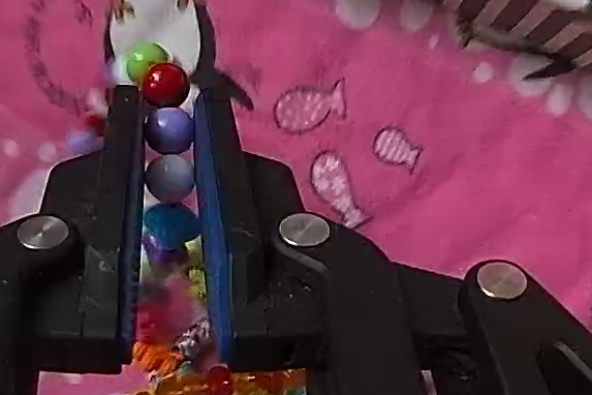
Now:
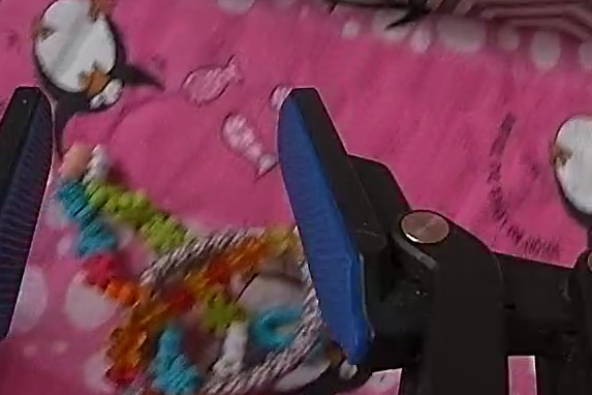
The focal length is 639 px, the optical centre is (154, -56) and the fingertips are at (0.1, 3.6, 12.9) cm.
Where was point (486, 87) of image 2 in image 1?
out of view
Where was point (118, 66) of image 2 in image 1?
[202, 68]
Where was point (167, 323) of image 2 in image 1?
out of view
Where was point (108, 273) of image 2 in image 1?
[144, 325]
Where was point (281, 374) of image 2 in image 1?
out of view
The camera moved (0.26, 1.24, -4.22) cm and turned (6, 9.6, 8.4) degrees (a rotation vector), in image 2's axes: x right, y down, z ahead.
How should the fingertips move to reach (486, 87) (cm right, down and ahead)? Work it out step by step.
Same point in image 1: out of view, so can't triangulate
Depth by eye ~ 19.4 cm
Right of the camera ~ 11.4 cm
Down from the camera ~ 4.9 cm
Offset = (right, down, depth) - fingertips = (11.4, 4.9, 19.4) - (0.1, 3.6, 12.9) = (11.3, 1.3, 6.5) cm
Between the fingers? no
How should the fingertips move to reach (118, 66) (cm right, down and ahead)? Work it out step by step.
Same point in image 1: (202, 68)
Lens distortion: small
With the camera's turn undone = (202, 68) rotated by (-6, -9.6, -8.4) degrees = (118, 138)
Shift in y = 138 - 66 = 72 px
Pixels from centre = 138 - (-56) = 194 px
Depth = (focal length * move down - pixels from centre * move ahead) / shift = (639 * 1.24 - 194 * (-4.22)) / 72 = (792.36 - (-818.68)) / 72 = 1611.04 / 72 = 22.4 cm
Right of the camera = (x - centre x) * depth / focal length = (118 - 154) * 22.4 / 639 = -1.3 cm
Down from the camera = (y - centre y) * depth / focal length = (66 - (-56)) * 22.4 / 639 = 4.3 cm
Offset = (right, down, depth) - fingertips = (-1.3, 4.3, 22.4) - (0.1, 3.6, 12.9) = (-1.4, 0.7, 9.5) cm
Between the fingers? no
